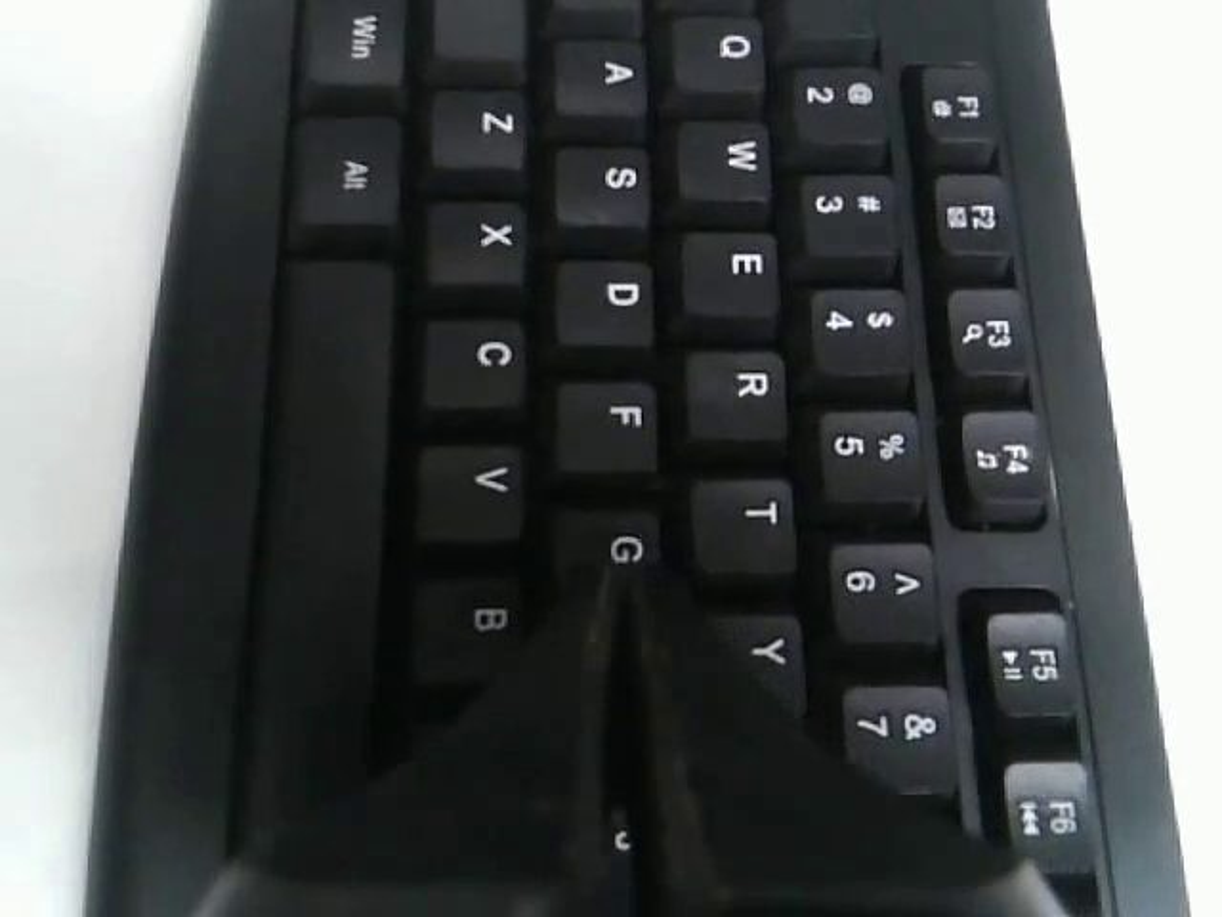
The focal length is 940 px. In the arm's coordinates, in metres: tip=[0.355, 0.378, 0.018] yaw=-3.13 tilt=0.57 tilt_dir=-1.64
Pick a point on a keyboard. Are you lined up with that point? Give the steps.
Keyboard: pixel (548, 291)
Going straight down, the gripper lands at: (618, 681)
Gap right in the image ≈ -0.011 m
Gap up in the image ≈ 0.056 m
Image right, in the arm's axes = (cos(yaw), sin(yaw)) = (cos(-3.13), sin(-3.13)) = (-1.000, -0.012)
Image up, in the arm's axes = (-sin(yaw), cos(yaw)) = (0.012, -1.000)
Move = gap right · image right + gap up · image up = -0.011 · (-1.000, -0.012) + 0.056 · (0.012, -1.000) = (0.012, -0.056) m
Goal = tip + move = (0.355, 0.378) + (0.012, -0.056) = (0.367, 0.322) m
Distance to move = √(0.012² + (-0.056)²) = 0.057 m
Lined up (within 0.02 m)? 0.057 ≥ 0.02, so no
